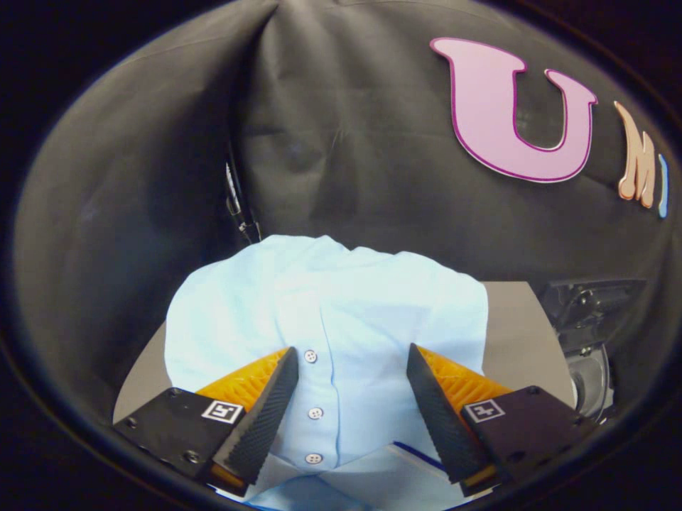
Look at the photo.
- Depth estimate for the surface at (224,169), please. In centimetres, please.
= 32.6
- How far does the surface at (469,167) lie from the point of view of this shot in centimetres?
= 30.9
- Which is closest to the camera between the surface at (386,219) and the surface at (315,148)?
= surface at (315,148)
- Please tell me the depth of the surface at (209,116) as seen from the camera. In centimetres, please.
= 23.1
